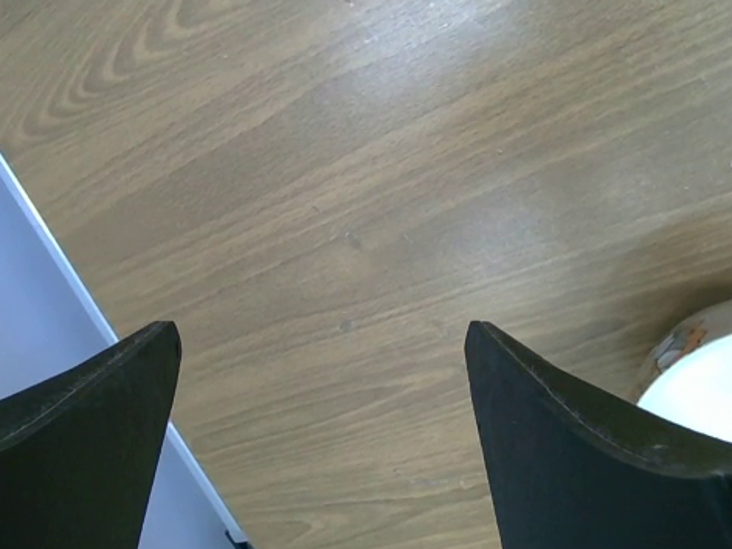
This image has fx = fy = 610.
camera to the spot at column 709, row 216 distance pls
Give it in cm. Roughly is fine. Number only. 25
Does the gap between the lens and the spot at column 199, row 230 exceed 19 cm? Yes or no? yes
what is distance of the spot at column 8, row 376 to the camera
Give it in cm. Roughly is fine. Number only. 35
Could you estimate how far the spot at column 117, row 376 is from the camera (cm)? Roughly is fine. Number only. 11
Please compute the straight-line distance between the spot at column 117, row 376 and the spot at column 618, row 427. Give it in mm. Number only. 84
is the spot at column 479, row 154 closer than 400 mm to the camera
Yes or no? yes
